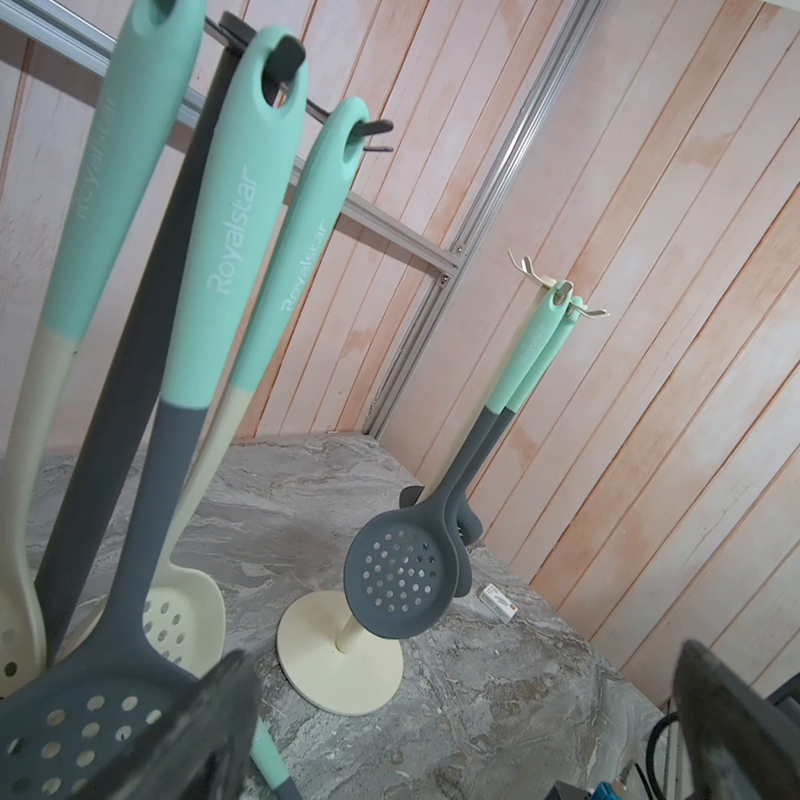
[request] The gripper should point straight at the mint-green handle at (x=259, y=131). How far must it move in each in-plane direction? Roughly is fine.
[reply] left 6 cm / up 10 cm
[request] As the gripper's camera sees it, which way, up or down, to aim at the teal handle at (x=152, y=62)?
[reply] up
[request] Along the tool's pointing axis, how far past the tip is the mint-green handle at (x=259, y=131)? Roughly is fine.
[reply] 9 cm
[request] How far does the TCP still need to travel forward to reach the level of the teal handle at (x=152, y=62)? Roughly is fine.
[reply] 9 cm
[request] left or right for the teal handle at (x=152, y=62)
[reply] left
